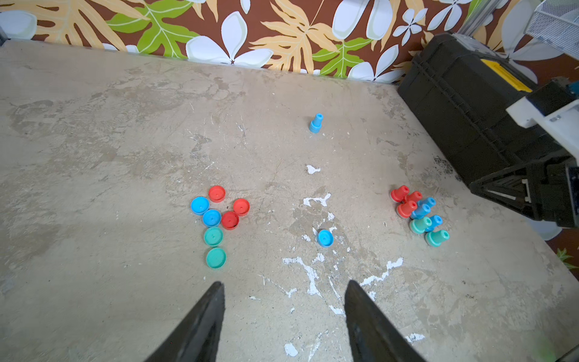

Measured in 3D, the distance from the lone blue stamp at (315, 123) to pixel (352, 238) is 24.4 cm.
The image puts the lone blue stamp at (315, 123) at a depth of 46.1 cm.
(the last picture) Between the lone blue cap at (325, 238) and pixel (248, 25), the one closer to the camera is the lone blue cap at (325, 238).
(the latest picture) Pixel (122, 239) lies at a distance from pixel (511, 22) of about 102.2 cm.
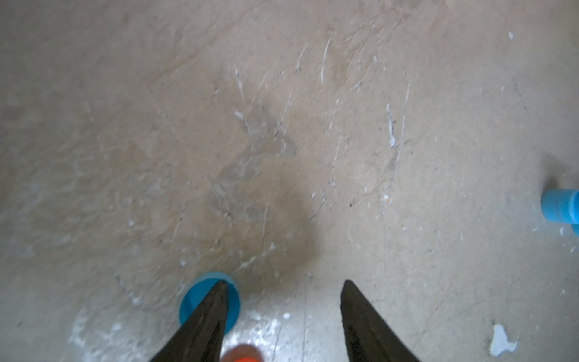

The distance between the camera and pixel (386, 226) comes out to 12.6 cm.
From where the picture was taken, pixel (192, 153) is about 9.7 cm away.
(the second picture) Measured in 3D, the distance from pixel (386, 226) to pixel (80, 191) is 15.6 cm.
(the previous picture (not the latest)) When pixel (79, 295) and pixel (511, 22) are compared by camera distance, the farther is pixel (511, 22).
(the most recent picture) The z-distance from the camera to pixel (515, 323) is 15.6 cm.
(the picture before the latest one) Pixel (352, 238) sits 35.4 cm from the camera.
